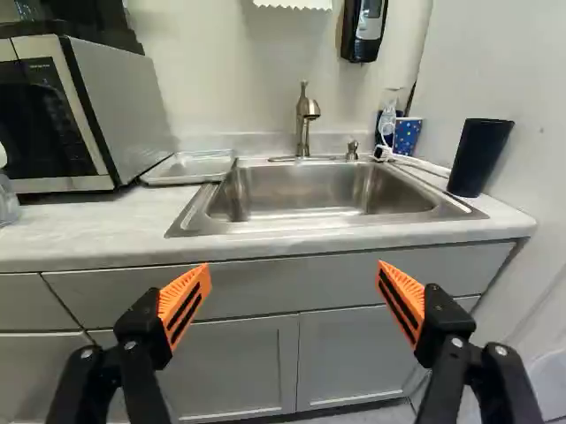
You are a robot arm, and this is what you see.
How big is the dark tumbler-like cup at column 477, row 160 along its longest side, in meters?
0.170 meters
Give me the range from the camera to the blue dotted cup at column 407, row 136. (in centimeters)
73.8 centimeters
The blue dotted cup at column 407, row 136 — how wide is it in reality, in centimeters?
7.9 centimeters
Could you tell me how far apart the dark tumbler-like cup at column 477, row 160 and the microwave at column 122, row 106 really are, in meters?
0.836 meters
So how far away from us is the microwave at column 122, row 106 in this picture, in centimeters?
50.6 centimeters
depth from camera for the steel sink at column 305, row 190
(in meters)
0.808 meters
